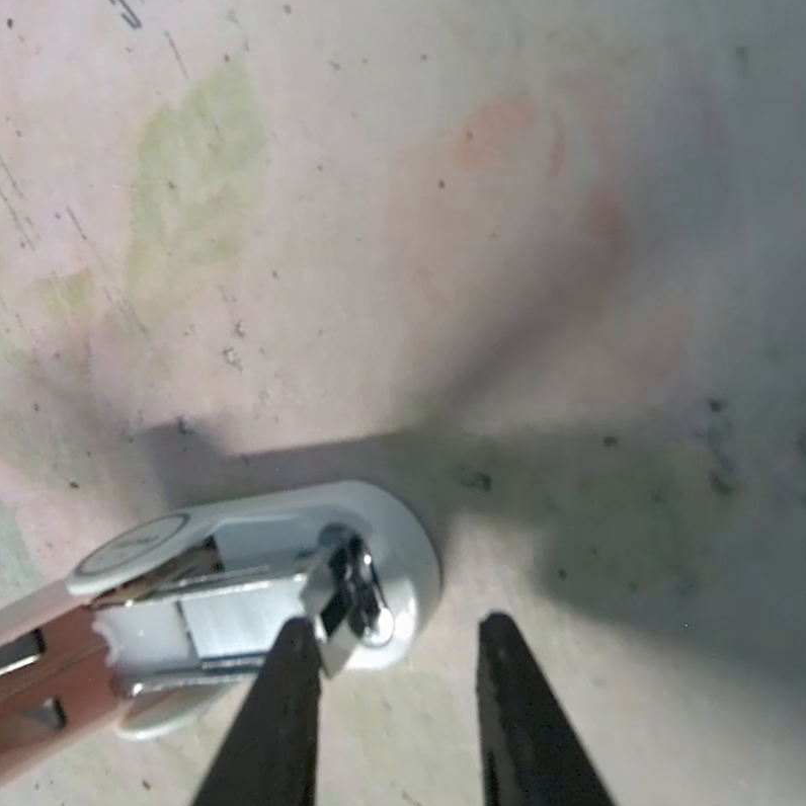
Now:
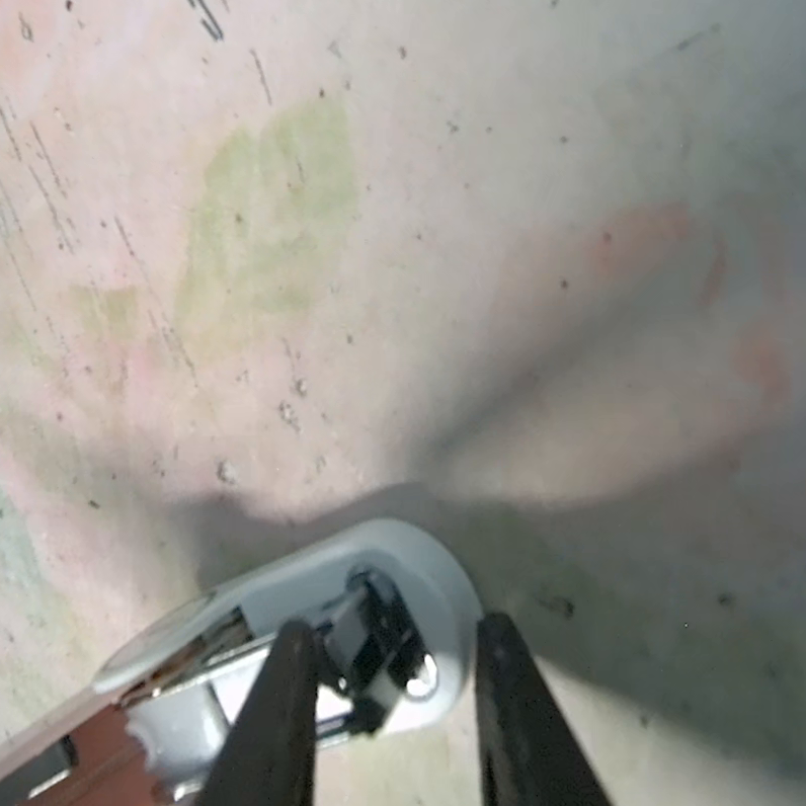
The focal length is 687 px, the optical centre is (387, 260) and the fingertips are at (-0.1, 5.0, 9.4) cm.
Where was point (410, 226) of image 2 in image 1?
[312, 160]
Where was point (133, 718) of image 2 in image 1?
[100, 619]
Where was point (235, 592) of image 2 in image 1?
[205, 523]
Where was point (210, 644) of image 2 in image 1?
[180, 565]
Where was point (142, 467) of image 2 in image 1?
[112, 438]
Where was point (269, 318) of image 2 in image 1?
[206, 270]
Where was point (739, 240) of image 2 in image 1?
[571, 114]
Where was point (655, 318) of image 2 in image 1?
[516, 197]
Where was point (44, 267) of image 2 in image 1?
[10, 268]
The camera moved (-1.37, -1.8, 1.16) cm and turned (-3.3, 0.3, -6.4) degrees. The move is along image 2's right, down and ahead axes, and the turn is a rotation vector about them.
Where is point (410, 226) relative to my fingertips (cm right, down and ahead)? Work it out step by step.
Same point in image 1: (312, 160)
Lens distortion: small
With the camera's turn undone = (312, 160) rotated by (3.3, -0.3, 6.4) degrees = (322, 111)
Shift in y = 111 - 226 = -115 px
Pixels from centre = 111 - 260 = -149 px
Depth = (focal length * move down - pixels from centre * move ahead) / shift = (687 * (-1.8) - (-149) * 1.16) / (-115) = (-1236.6 - (-172.84)) / (-115) = -1063.76 / (-115) = 9.3 cm
Right of the camera = (x - centre x) * depth / focal length = (410 - 387) * 9.3 / 687 = 0.3 cm
Down from the camera = (y - centre y) * depth / focal length = (226 - 260) * 9.3 / 687 = -0.5 cm
From the fingertips = (right, down, depth) - fingertips = (0.3, -0.5, 9.3) - (-0.1, 5.0, 9.4) = (0.4, -5.5, -0.1) cm
Would closing now pinch that exact spot? no
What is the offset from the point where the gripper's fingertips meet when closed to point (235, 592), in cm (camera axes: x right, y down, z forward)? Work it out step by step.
Same point in image 1: (205, 523)
Lens distortion: small
With the camera's turn undone = (205, 523) rotated by (3.3, -0.3, 6.4) degrees = (179, 457)
Shift in y = 457 - 592 = -135 px
Pixels from centre = 457 - 260 = 197 px
Depth = (focal length * move down - pixels from centre * move ahead) / shift = (687 * (-1.8) - 197 * 1.16) / (-135) = (-1236.6 - 228.52) / (-135) = -1465.12 / (-135) = 10.9 cm
Right of the camera ≈ -2.4 cm
Down from the camera ≈ 4.9 cm
From the fingertips = (right, down, depth) - fingertips = (-2.4, 4.9, 10.9) - (-0.1, 5.0, 9.4) = (-2.3, -0.1, 1.5) cm
Would closing now pinch that exact spot? maybe
